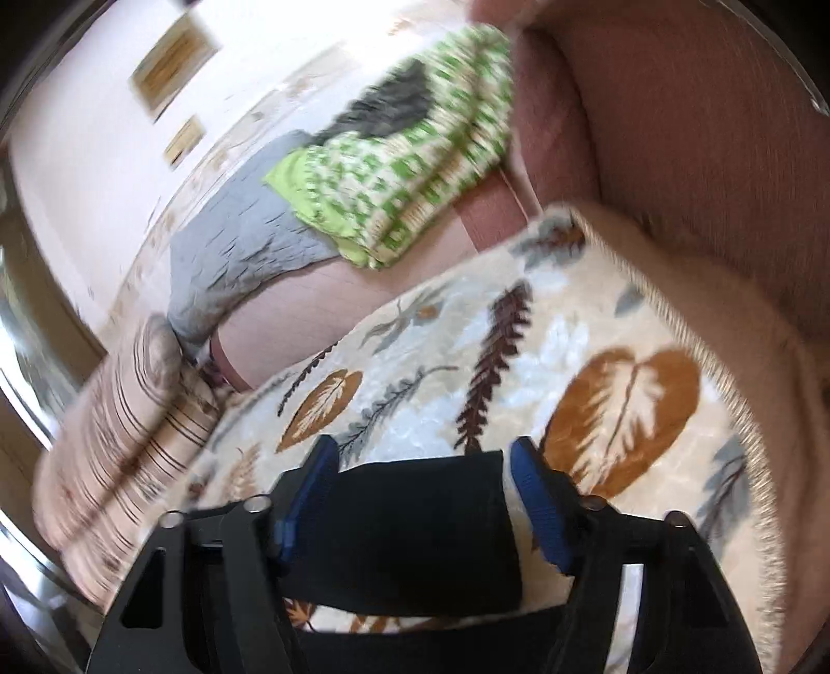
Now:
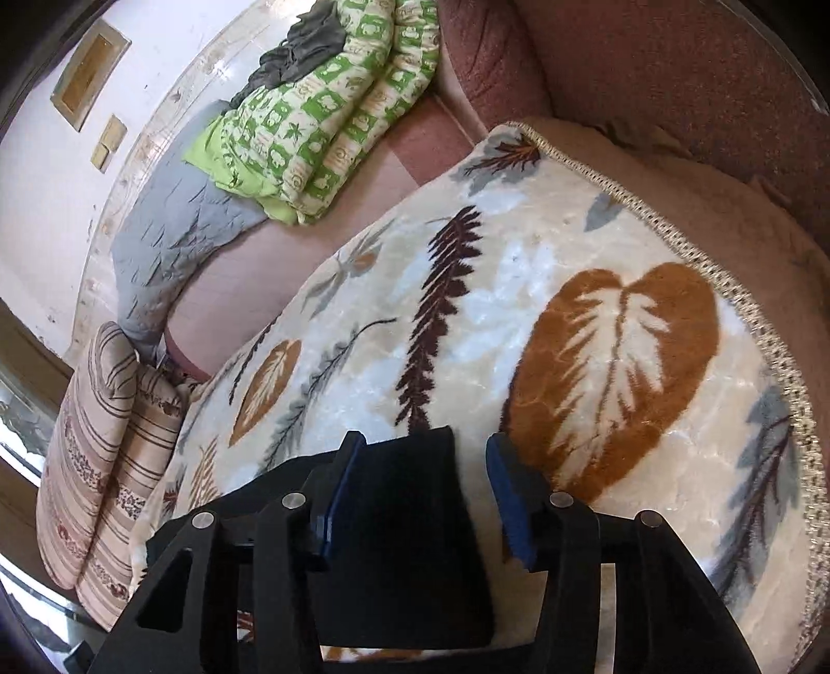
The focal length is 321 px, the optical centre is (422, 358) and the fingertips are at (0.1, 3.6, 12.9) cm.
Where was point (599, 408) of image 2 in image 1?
[608, 445]
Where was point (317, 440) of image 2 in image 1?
[387, 454]
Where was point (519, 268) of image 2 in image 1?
[560, 341]
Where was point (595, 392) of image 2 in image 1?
[607, 434]
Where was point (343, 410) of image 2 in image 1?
[411, 433]
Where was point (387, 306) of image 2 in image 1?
[450, 356]
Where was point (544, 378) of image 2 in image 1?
[571, 423]
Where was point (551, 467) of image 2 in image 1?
[574, 483]
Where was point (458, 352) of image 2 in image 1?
[508, 399]
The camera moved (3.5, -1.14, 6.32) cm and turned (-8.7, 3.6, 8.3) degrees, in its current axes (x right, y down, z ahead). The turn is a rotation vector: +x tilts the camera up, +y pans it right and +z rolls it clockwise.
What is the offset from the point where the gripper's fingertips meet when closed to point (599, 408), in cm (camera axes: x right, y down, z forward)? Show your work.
Match in image 1: (608, 445)
Lens distortion: too large to triangulate
Depth ≈ 13.5 cm
Right of the camera ≈ 8.4 cm
Down from the camera ≈ 2.4 cm
From the fingertips = (right, down, depth) - fingertips = (8.4, 2.4, 13.5) - (0.1, 3.6, 12.9) = (8.3, -1.2, 0.6) cm
Would closing now pinch that exact spot? no
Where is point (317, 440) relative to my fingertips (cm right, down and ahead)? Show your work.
Match in image 1: (387, 454)
Lens distortion: too large to triangulate
Depth ≈ 21.4 cm
Right of the camera ≈ -7.5 cm
Down from the camera ≈ 5.9 cm
From the fingertips = (right, down, depth) - fingertips = (-7.5, 5.9, 21.4) - (0.1, 3.6, 12.9) = (-7.6, 2.3, 8.5) cm
Would closing now pinch that exact spot? no
